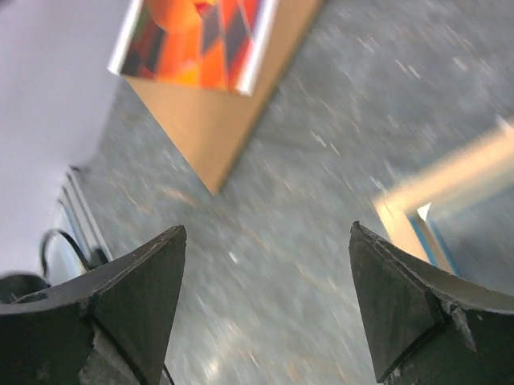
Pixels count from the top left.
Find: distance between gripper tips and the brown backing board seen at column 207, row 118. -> Approx. 0.234 metres.
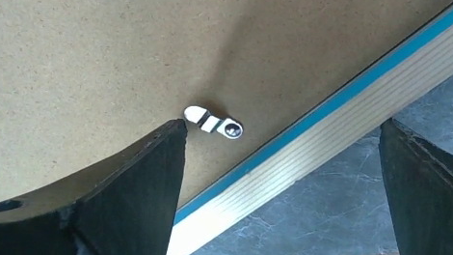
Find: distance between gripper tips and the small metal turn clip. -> Approx. 0.022 metres.
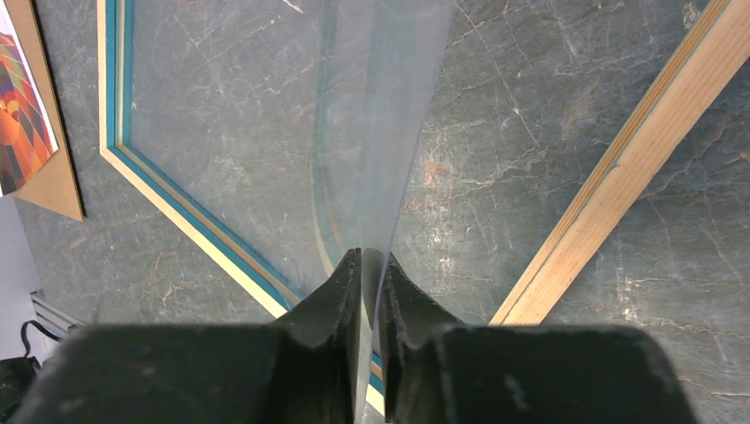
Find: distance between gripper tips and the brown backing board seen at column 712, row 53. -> Approx. 0.147 metres.
